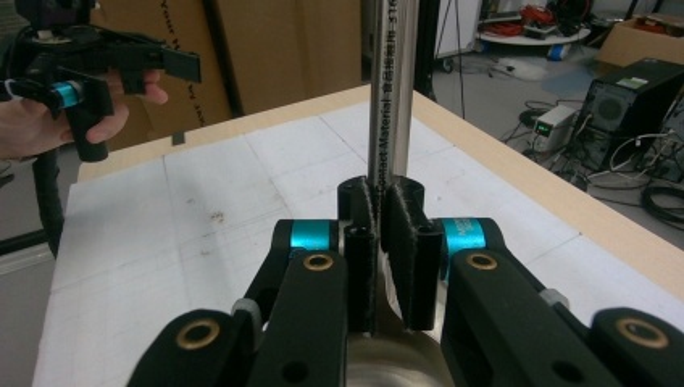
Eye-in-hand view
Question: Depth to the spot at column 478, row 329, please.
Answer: 5.6cm

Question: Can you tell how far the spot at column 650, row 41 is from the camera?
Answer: 199.9cm

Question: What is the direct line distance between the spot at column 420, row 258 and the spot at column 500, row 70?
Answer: 278.4cm

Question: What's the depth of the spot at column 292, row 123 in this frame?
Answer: 57.9cm

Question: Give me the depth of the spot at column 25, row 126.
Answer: 29.4cm

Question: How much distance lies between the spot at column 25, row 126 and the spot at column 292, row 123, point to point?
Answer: 34.7cm

